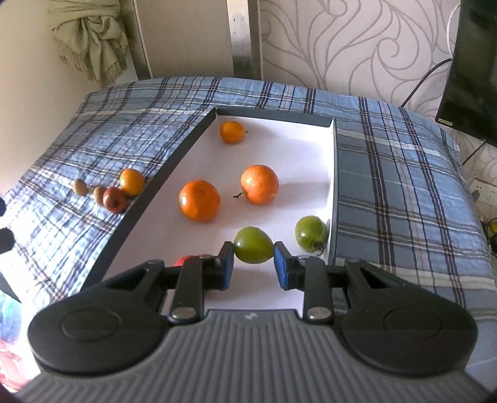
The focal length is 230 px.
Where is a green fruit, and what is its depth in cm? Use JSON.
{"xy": [252, 242], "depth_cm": 13.7}
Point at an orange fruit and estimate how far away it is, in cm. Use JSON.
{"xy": [232, 132], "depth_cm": 30.6}
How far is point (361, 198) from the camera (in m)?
0.24
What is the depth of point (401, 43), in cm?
37.1
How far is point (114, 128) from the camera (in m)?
0.40
